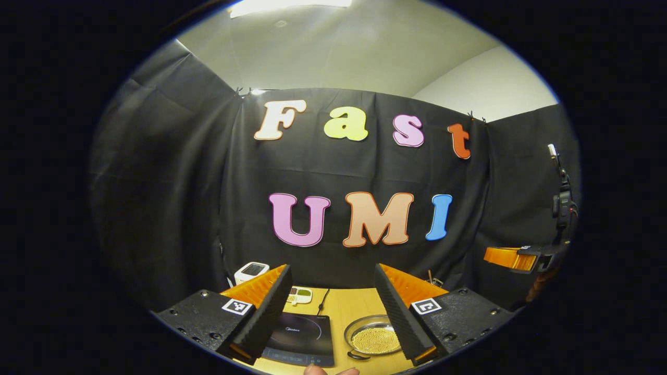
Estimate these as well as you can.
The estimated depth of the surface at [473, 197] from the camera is 73.2 centimetres.
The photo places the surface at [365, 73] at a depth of 143.7 centimetres.
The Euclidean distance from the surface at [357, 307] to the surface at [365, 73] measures 233.0 centimetres.
